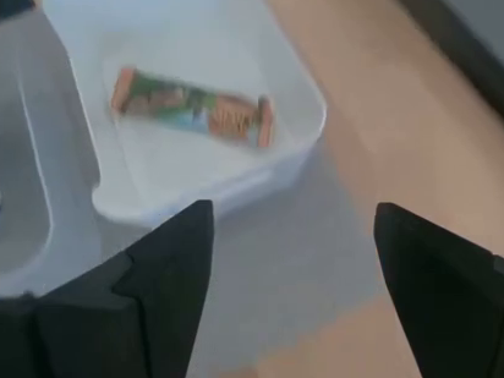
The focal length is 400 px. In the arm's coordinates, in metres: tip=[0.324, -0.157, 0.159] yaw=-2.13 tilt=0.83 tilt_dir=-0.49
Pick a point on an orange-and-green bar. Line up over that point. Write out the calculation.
Orange-and-green bar: at (191, 107)
Where the gripper would land: (294, 308)
Gap right in the image ~ -0.072 m
Gap up in the image ~ 0.139 m
Image right, in the arm's axes = (cos(yaw), sin(yaw)) = (cos(-2.13), sin(-2.13)) = (-0.531, -0.848)
Image up, in the arm's axes = (-sin(yaw), cos(yaw)) = (0.848, -0.531)
Move = gap right * image right + gap up * image up = -0.072 * (-0.531, -0.848) + 0.139 * (0.848, -0.531) = (0.156, -0.013) m
New position = tip + move = (0.324, -0.157) + (0.156, -0.013) = (0.480, -0.170) m
Distance to move = sqrt(0.156**2 + (-0.013)**2) = 0.157 m
Already lined up (within 0.02 m)? 0.157 >= 0.02, so no
